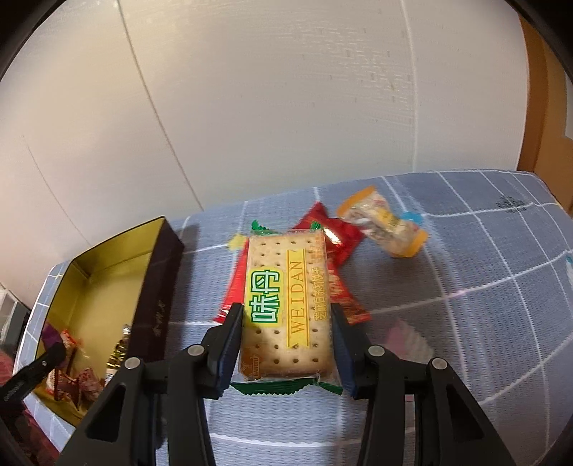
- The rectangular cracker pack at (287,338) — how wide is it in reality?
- Approximately 45 mm
